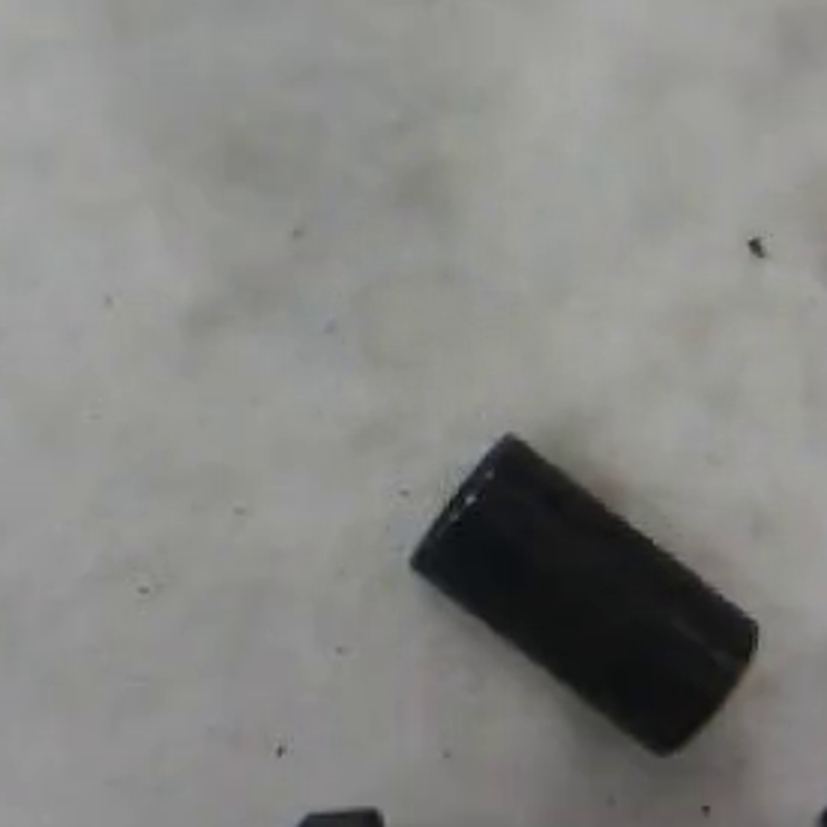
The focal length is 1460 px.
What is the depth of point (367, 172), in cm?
14.9
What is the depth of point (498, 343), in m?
0.152
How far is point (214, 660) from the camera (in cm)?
15.7
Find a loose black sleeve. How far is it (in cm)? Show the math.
Location: (582, 591)
Edge pixels: (456, 496), (724, 702)
Size in the image = sqrt((724 - 456)**2 + (702 - 496)**2) = 338 px
Physical size ~ 3.4 cm
Depth = focal length * physical size / size in the image = 1460 * 3.4 / 338 = 14.7 cm
